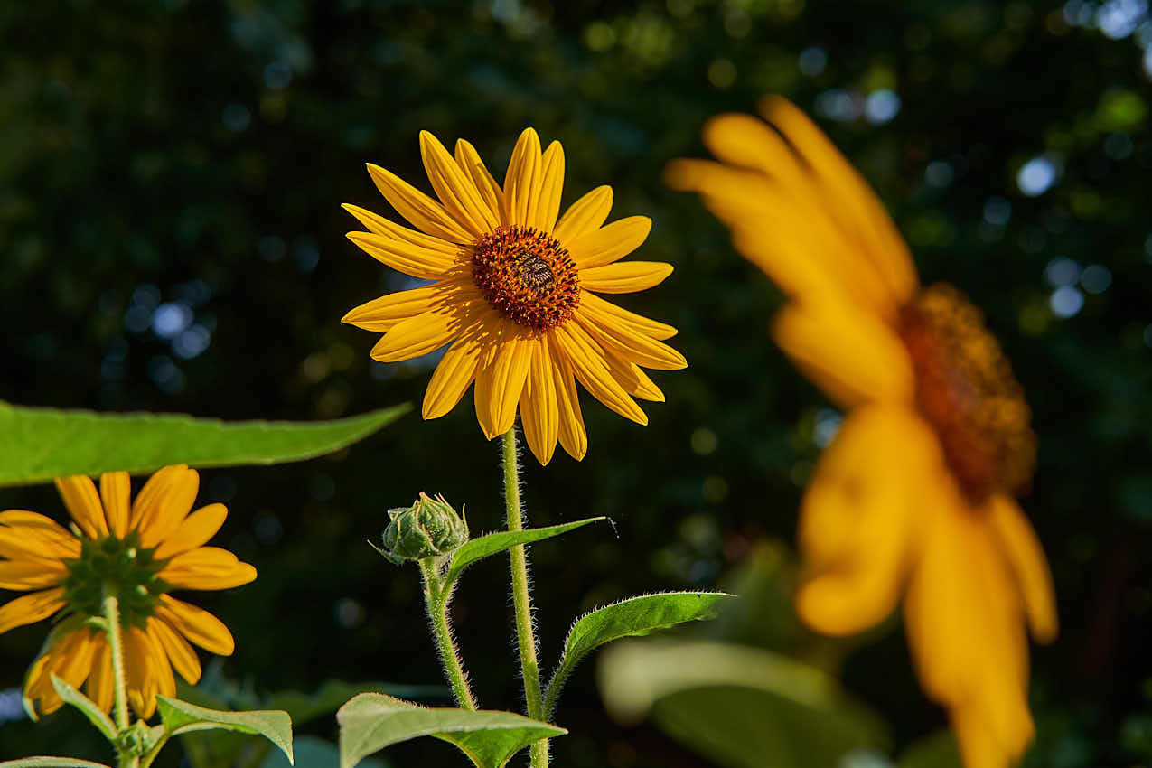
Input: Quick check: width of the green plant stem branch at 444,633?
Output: About 0.4 cm
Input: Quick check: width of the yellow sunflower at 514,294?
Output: About 8.8 cm
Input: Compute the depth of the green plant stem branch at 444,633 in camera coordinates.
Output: About 38.2 cm
